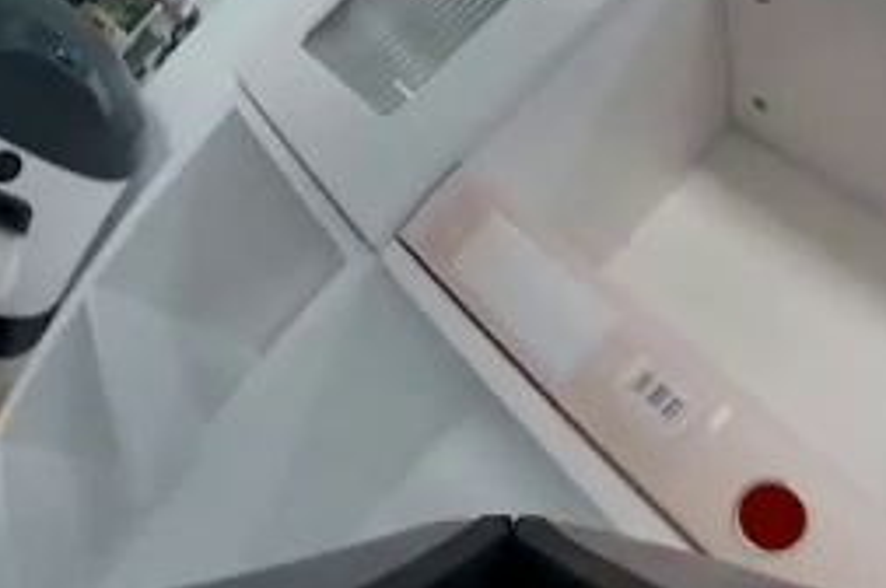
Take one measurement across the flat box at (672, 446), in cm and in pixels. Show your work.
Real span ≈ 5.3 cm
Edges: (639, 487), (726, 382)
Apparent span = sqrt((726 - 639)^2 + (487 - 382)^2) = 136 px
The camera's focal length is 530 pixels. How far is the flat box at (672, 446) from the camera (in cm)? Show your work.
Distance from the camera = focal length * real span / apparent span = 530 * 5.3 / 136 = 20.7 cm
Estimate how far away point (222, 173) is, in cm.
45.7
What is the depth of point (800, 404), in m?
0.384
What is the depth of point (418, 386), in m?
0.408
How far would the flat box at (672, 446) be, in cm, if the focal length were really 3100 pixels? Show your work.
Distance from the camera = focal length * real span / apparent span = 3100 * 5.3 / 136 = 120.8 cm
